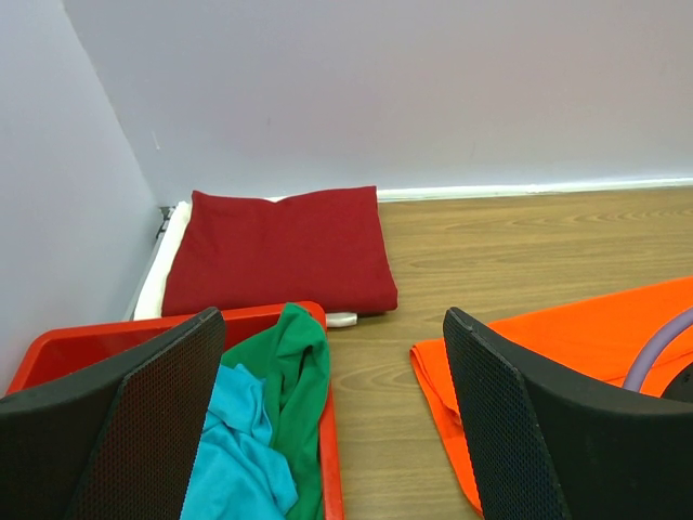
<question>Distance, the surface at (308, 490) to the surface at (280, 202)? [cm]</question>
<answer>~39.7 cm</answer>
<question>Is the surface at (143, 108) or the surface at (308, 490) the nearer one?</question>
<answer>The surface at (308, 490)</answer>
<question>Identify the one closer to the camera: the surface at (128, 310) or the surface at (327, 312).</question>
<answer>The surface at (327, 312)</answer>
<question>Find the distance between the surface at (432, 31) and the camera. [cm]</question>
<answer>~52.8 cm</answer>
